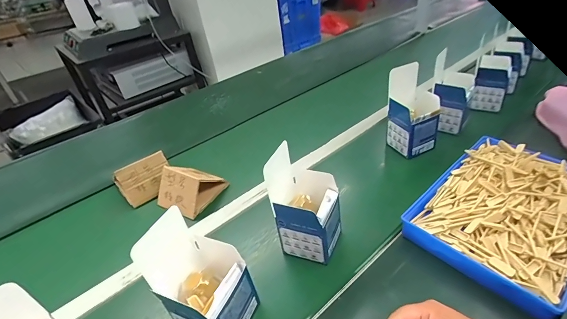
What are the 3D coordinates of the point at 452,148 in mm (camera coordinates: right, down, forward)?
(395, -25, 723)

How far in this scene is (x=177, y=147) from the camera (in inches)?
39.05

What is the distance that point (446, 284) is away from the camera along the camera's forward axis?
0.464 metres

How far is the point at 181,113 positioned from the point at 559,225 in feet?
3.148

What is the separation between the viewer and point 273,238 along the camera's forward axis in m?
0.575

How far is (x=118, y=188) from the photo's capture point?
29.47 inches

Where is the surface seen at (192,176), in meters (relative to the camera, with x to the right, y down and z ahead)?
(-0.176, 0.034, 0.645)

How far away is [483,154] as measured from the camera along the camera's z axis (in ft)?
1.938

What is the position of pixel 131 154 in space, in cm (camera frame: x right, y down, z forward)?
(-44.1, -1.3, 97.9)

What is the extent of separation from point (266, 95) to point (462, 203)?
0.861 m

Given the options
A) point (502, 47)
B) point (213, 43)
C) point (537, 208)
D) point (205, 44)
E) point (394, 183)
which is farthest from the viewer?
point (213, 43)

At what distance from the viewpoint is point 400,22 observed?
4.821 ft

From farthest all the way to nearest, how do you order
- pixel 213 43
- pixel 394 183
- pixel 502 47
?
pixel 213 43
pixel 502 47
pixel 394 183

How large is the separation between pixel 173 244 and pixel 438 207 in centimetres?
42.3

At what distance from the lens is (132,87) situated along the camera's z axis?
1998 mm

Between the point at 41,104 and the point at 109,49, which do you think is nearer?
the point at 109,49

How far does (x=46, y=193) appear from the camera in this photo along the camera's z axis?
872 millimetres

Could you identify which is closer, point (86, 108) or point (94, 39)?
point (94, 39)

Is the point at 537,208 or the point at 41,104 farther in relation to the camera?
the point at 41,104

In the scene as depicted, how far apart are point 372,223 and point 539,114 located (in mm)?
477

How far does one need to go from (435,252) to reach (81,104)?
241.3 centimetres

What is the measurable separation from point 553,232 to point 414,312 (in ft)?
0.950

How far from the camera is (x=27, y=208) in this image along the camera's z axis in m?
0.831
